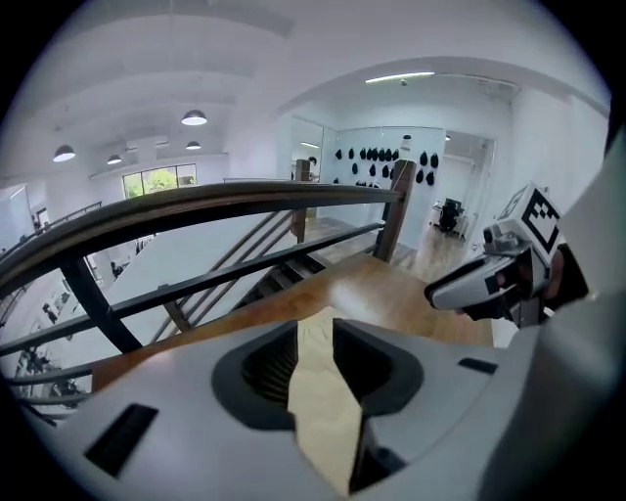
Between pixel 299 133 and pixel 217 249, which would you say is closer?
pixel 217 249

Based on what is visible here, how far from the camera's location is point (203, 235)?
4.960 ft

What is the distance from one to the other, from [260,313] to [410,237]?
3.344 m

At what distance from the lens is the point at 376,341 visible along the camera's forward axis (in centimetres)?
6.6

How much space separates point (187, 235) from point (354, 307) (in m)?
1.845

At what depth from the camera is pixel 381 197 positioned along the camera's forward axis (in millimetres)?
810

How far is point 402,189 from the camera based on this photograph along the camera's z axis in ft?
3.429

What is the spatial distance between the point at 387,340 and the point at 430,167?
11.158ft

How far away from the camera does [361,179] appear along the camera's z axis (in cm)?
326.8

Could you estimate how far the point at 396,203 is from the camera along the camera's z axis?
1083 millimetres

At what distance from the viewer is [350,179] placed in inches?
137.39

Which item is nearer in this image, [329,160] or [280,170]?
[280,170]

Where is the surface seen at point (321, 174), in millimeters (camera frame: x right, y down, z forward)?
(224, -2046, 3657)

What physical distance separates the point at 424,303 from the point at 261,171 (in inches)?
144.12

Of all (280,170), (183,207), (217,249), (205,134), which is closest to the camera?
(183,207)

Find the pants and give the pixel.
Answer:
(322, 401)

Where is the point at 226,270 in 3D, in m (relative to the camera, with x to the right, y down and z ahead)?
(-0.258, 0.056, 0.405)

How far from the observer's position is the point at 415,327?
12.66 inches
